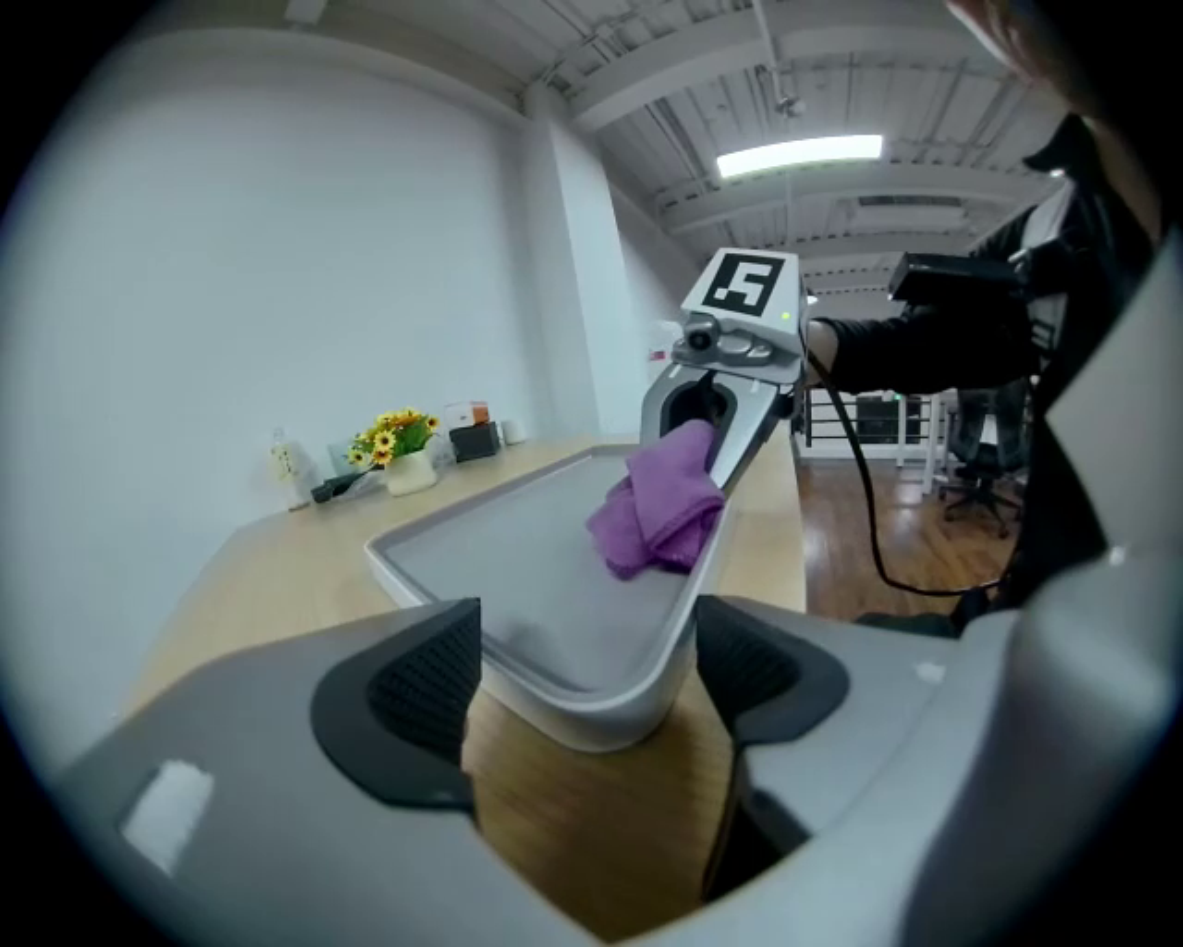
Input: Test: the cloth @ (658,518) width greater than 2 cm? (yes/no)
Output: yes
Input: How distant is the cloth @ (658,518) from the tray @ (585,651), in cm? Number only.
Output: 6.9
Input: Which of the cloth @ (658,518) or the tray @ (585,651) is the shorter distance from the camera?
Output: tray
